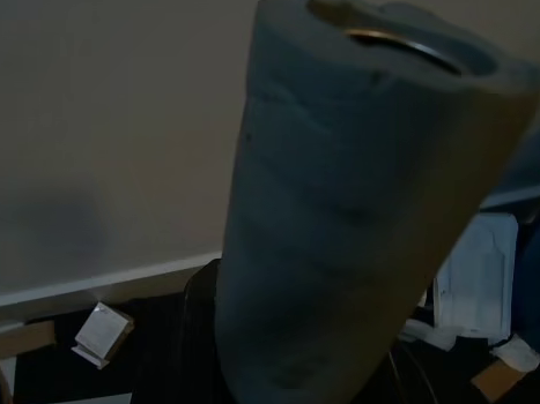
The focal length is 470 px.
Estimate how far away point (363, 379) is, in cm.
6.3
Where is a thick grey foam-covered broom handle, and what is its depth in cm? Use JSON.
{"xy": [449, 110], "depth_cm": 4.7}
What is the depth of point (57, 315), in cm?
71.7
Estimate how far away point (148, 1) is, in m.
0.289
